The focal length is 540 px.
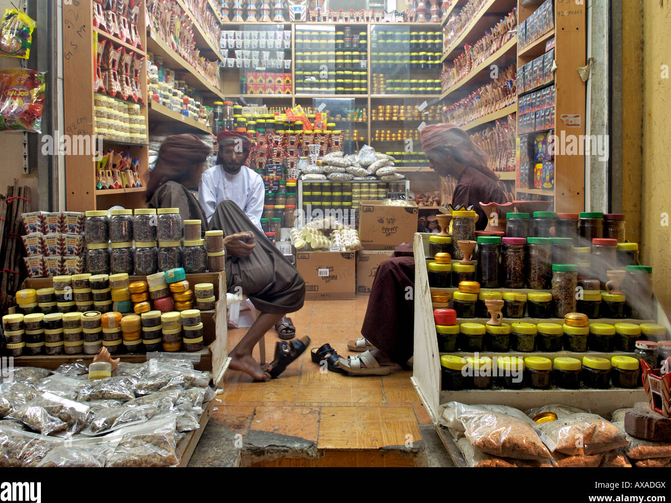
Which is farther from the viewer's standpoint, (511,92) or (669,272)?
(511,92)

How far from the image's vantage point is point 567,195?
10.3 feet

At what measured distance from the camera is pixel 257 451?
207cm

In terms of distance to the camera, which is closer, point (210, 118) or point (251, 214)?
point (251, 214)

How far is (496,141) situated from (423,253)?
10.6 feet

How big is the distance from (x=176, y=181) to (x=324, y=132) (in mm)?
4168

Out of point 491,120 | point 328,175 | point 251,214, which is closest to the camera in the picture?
point 251,214

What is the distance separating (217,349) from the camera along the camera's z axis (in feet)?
7.96

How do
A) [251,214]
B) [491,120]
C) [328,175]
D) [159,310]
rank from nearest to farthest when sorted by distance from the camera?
[159,310] → [251,214] → [491,120] → [328,175]

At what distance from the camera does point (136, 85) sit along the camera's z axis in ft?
12.4

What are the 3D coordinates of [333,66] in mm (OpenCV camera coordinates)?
(-34, -2666, 7714)

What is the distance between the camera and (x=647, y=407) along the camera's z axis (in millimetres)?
1777

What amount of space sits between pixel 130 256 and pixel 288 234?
380 cm

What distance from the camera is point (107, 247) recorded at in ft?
8.02

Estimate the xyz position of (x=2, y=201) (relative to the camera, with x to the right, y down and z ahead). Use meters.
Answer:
(-1.71, -0.26, 2.73)

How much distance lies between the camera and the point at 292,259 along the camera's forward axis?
224 inches

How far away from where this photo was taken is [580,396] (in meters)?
1.92

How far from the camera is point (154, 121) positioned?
510 cm

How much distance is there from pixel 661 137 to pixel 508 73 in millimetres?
2460

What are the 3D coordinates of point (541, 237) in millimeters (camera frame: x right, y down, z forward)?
(851, -60, 2240)

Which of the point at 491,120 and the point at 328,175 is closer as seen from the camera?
the point at 491,120

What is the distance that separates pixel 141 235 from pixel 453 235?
1.38 metres
